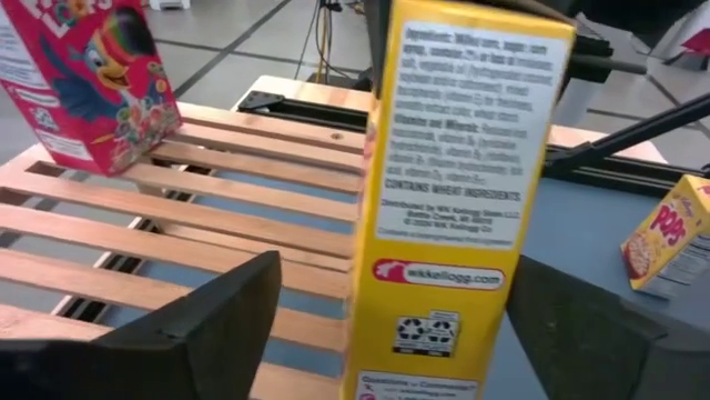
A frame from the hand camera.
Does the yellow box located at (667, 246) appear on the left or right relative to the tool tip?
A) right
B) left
A
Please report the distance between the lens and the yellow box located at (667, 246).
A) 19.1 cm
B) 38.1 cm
B
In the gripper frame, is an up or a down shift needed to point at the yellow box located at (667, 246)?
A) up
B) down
B
